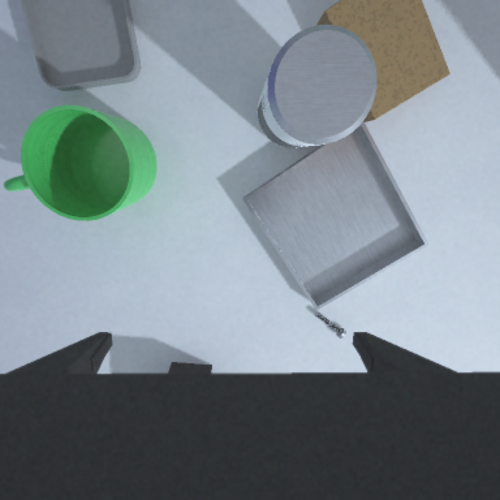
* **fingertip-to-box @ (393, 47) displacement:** Right by 0.132 m, up by 0.157 m, forward by 0.187 m
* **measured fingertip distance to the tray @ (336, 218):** 0.241 m
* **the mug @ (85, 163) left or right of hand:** Left
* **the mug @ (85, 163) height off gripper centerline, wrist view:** Up by 0.065 m
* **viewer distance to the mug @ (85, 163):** 0.323 m
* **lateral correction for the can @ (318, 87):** Right by 0.051 m
